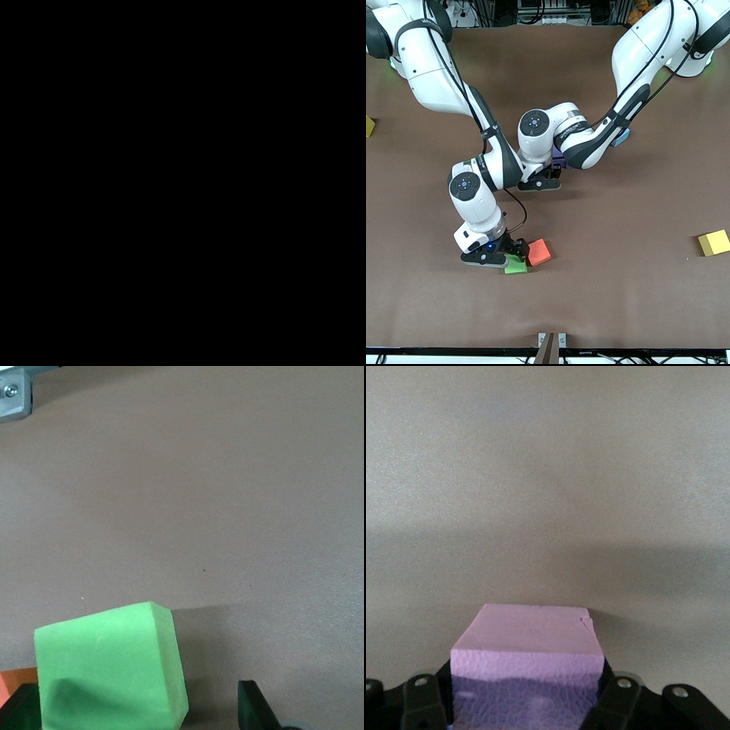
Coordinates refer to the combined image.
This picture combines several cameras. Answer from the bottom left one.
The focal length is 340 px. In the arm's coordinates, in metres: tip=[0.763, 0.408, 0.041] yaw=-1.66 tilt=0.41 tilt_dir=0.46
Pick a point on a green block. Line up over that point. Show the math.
Green block: at (109, 681)
Going straight down, the gripper lands at: (139, 686)
Offset right in the image ~ -0.008 m
Offset up in the image ~ 0.004 m
Image right, in the arm's axes = (cos(yaw), sin(yaw)) = (cos(-1.66), sin(-1.66)) = (-0.089, -0.996)
Image up, in the arm's axes = (-sin(yaw), cos(yaw)) = (0.996, -0.089)
Move = offset right * image right + offset up * image up = -0.008 * (-0.089, -0.996) + 0.004 * (0.996, -0.089) = (0.005, 0.008) m
New position = tip + move = (0.763, 0.408) + (0.005, 0.008) = (0.768, 0.416) m
Length of the move = sqrt(0.005**2 + 0.008**2) = 0.009 m
Already lined up (within 0.02 m)? 0.009 < 0.02, so yes
